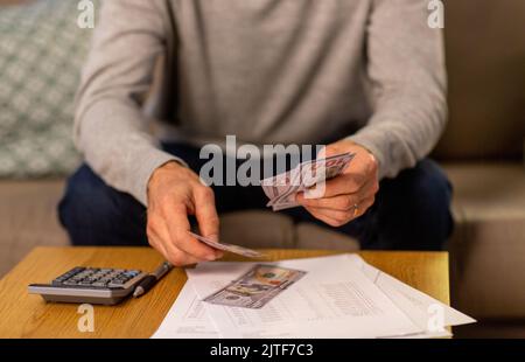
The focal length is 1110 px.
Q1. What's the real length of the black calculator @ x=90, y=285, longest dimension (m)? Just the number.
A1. 0.14

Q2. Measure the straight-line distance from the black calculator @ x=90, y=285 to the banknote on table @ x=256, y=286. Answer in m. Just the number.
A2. 0.20

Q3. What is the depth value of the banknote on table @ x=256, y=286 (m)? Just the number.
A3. 1.36

